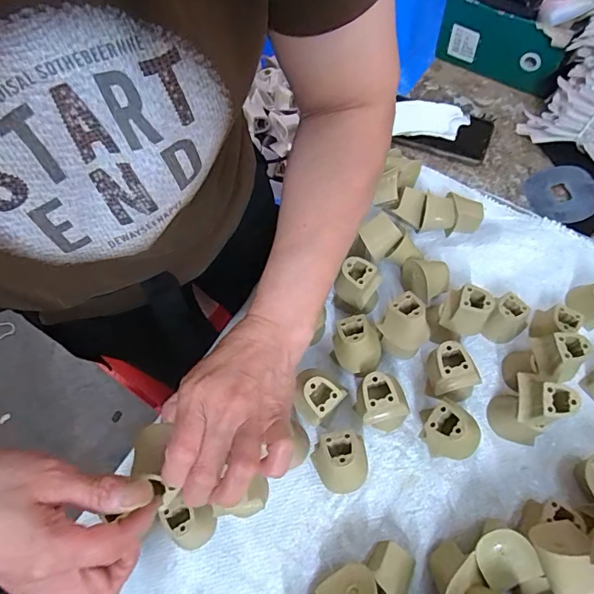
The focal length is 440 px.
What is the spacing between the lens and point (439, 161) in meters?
0.561

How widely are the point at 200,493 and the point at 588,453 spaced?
353 mm

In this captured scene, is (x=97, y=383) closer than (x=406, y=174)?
No

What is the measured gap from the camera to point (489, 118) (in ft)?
1.920

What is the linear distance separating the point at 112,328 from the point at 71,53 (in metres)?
0.583

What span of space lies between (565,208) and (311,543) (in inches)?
18.15

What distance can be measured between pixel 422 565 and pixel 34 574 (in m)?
0.292

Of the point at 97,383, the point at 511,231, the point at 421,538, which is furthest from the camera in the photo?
the point at 97,383

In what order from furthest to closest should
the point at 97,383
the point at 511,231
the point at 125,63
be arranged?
1. the point at 97,383
2. the point at 511,231
3. the point at 125,63

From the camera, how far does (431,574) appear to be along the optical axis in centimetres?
36.4

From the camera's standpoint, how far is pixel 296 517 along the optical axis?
40.2 cm

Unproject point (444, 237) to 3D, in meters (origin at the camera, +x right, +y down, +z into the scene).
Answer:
(0.177, -0.071, 0.512)

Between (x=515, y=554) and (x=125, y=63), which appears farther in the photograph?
(x=515, y=554)

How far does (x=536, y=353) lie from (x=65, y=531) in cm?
39.3

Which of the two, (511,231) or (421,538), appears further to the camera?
(511,231)

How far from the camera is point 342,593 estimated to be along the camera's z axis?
0.336 metres

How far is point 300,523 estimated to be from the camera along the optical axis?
40.0 centimetres

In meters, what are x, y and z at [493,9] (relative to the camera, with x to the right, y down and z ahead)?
(0.252, -0.368, 0.539)

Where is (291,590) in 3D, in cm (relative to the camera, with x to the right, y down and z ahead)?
(-0.4, 25.1, 38.0)

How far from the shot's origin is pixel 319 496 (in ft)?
1.336

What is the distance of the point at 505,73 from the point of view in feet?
1.924

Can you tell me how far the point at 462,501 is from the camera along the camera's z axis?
392 mm

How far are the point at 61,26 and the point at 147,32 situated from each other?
37mm
